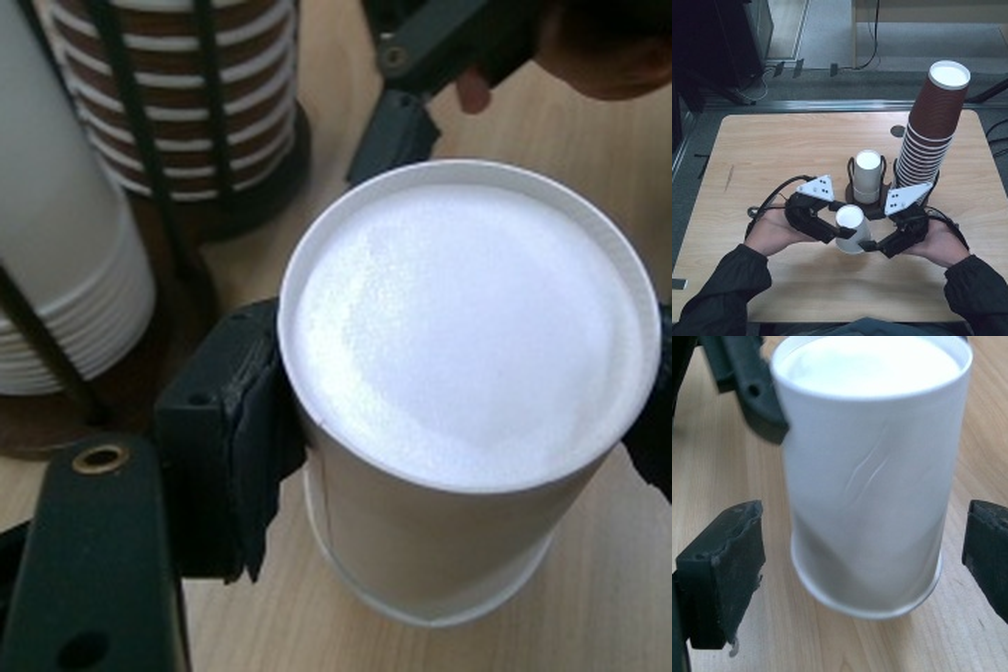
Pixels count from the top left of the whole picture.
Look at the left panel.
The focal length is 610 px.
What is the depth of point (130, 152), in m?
0.23
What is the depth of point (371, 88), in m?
0.32
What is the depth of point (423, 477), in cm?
6.9
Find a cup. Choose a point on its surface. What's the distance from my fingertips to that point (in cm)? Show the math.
Where the fingertips would meet: pixel (452, 346), depth: about 11.2 cm
Cup: pixel (471, 323), depth: about 8.0 cm
Ahead = object depth - fingertip depth = 8.0 - 11.2 = -3.2 cm
Right of the fingertips: about 0.0 cm
Down from the fingertips: about -0.4 cm
Straight-line distance = sqrt(ahead^2 + right^2 + down^2) = sqrt((-3.2)^2 + 0.0^2 + (-0.4)^2) = 3.2 cm
